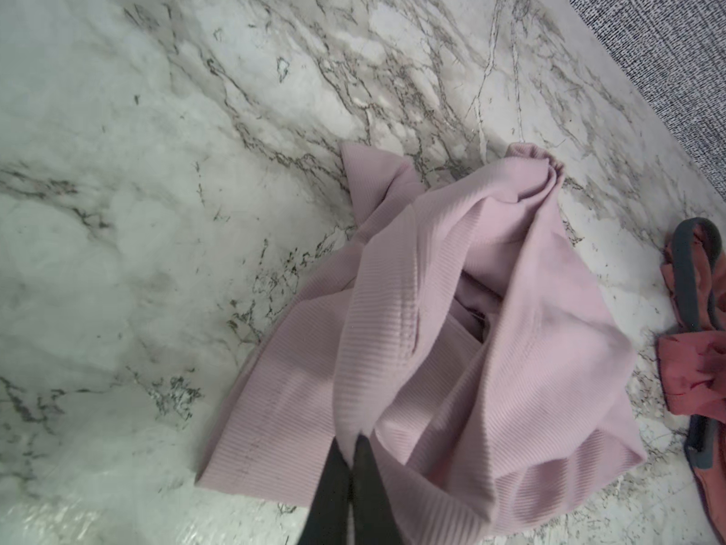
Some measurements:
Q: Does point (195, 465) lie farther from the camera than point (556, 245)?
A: no
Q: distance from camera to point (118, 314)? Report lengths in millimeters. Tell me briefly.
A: Estimated at 129 mm.
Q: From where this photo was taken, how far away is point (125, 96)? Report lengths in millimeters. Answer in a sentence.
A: It's 146 mm away.
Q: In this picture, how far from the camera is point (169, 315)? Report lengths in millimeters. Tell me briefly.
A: Approximately 138 mm.
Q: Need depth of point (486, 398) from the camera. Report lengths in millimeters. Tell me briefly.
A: Approximately 126 mm.
